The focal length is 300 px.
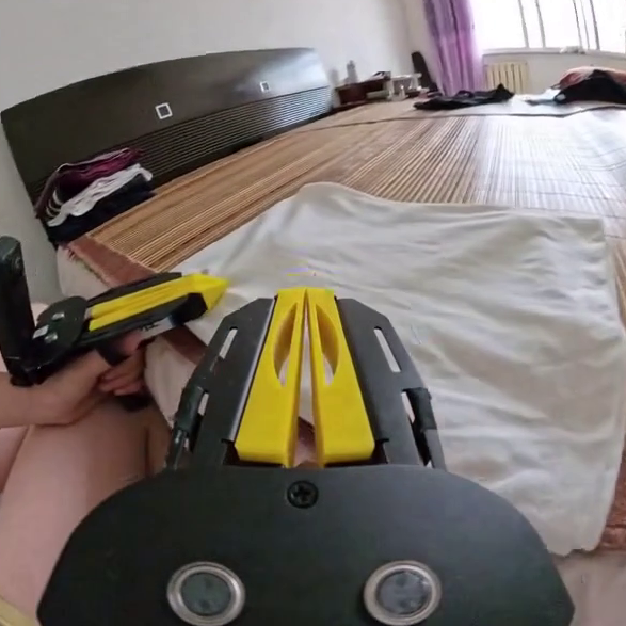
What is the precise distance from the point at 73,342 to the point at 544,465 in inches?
14.10

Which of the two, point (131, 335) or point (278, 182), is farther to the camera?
point (278, 182)

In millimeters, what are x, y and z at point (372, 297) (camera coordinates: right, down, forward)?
(57, -14, 284)

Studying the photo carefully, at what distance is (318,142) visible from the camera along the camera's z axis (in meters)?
1.08

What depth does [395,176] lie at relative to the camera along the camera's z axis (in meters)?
0.58

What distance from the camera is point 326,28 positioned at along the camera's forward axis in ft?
6.81

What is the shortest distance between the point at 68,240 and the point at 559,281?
1.30 m

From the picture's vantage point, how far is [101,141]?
1.11 meters

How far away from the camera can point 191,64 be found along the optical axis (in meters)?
1.36

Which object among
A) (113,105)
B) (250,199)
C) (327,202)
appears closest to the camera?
(327,202)

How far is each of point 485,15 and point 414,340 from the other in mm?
5026

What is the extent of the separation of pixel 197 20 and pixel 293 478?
8.065ft

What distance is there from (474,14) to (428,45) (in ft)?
2.82

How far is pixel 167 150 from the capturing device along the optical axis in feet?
4.58

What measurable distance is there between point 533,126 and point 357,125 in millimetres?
786

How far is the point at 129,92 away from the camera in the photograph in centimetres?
114.9

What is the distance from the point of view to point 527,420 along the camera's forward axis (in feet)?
0.50

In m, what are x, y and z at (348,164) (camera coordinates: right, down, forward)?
(0.095, -0.389, 0.729)

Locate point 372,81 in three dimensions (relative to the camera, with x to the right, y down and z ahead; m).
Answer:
(0.580, -2.134, 2.238)

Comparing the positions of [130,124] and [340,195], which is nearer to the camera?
[340,195]

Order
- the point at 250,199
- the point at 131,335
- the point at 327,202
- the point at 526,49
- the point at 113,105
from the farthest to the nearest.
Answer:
1. the point at 526,49
2. the point at 113,105
3. the point at 250,199
4. the point at 327,202
5. the point at 131,335

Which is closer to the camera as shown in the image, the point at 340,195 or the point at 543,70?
the point at 340,195

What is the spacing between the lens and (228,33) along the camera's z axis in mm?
1498
